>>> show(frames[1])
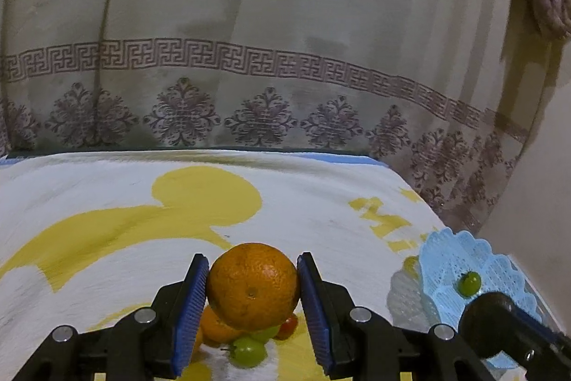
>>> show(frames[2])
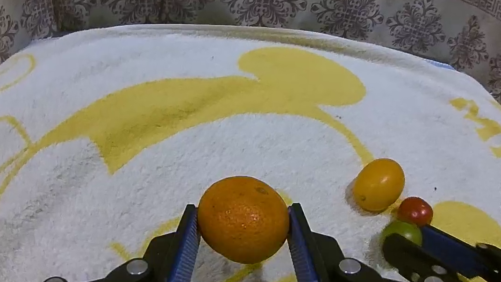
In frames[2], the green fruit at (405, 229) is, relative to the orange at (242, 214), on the right.
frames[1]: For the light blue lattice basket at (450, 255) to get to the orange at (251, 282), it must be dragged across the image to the left.
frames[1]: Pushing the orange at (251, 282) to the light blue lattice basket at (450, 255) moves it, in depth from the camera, farther
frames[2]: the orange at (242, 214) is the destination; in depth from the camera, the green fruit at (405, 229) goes closer
